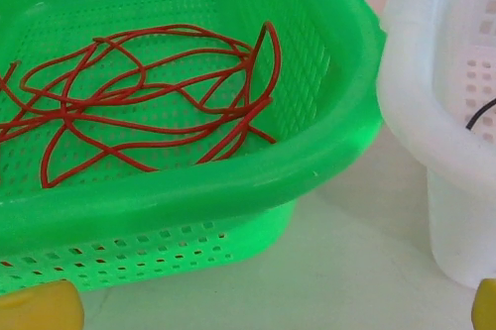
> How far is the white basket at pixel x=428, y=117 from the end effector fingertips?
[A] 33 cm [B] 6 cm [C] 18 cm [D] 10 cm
[B] 6 cm
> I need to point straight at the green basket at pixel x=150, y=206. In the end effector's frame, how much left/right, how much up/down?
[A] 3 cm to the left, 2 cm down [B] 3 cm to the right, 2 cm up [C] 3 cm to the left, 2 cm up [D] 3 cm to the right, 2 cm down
[C] 3 cm to the left, 2 cm up
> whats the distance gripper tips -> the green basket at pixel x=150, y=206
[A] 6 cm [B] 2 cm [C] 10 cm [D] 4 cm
[D] 4 cm
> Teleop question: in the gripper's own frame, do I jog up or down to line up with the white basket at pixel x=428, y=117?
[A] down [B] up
[B] up
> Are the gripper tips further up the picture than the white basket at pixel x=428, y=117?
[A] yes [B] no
[B] no
